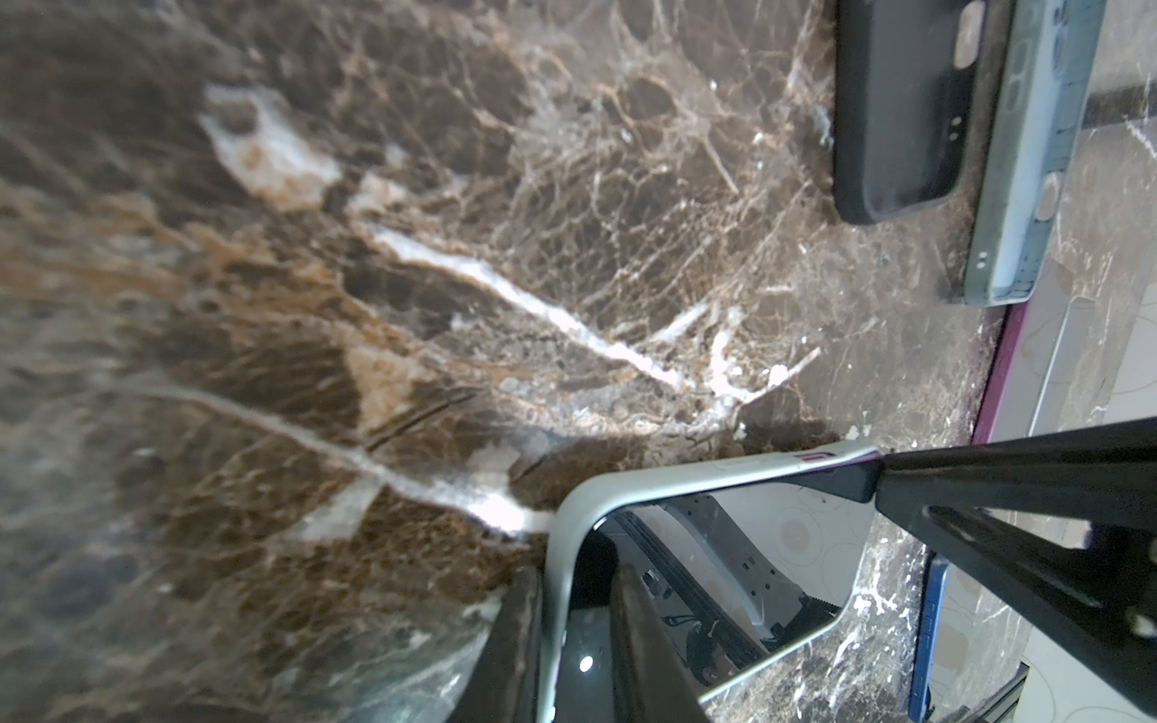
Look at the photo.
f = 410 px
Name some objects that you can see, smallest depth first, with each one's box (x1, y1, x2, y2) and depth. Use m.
black phone case: [833, 0, 977, 224]; 0.139 m
blue phone case: [964, 0, 1106, 306]; 0.202 m
blue phone case: [908, 554, 950, 723]; 0.271 m

